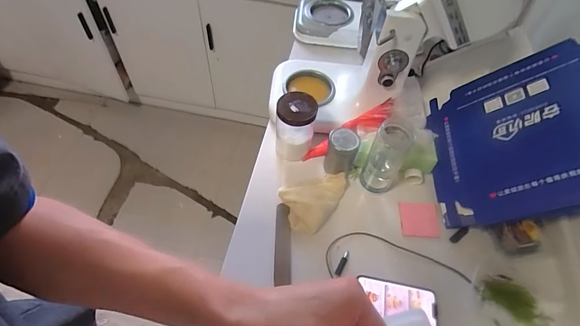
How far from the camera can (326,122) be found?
82.2cm

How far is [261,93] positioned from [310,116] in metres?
1.08

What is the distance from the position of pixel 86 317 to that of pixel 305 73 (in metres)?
0.70

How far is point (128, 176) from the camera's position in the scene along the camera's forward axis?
1.73 m

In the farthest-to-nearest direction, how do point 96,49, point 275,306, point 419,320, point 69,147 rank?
point 69,147
point 96,49
point 419,320
point 275,306

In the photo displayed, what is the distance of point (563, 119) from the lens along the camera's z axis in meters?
0.62

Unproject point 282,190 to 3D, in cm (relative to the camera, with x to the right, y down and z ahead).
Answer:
(-1.5, 5.7, 69.5)

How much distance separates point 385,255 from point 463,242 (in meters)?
0.17

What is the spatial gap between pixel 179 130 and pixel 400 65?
1482mm

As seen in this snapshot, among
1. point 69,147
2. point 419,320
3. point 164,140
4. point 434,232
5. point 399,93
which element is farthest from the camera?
point 164,140

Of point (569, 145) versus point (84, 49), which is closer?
point (569, 145)

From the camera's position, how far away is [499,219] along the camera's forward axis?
641 mm

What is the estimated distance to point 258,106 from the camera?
1.77 meters

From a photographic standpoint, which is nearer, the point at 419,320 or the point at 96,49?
the point at 419,320

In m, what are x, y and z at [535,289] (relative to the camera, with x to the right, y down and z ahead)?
(0.454, 0.235, 0.635)

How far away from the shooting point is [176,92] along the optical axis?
5.824 feet

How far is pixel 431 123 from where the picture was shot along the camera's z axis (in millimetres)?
865

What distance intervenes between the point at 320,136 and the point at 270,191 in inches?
7.16

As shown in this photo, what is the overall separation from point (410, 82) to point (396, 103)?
0.487ft

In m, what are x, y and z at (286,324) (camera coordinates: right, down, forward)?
(-0.003, 0.112, 0.237)

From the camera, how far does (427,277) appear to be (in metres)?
0.66

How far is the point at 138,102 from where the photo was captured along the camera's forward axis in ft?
6.20

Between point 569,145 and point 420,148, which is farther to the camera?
point 420,148
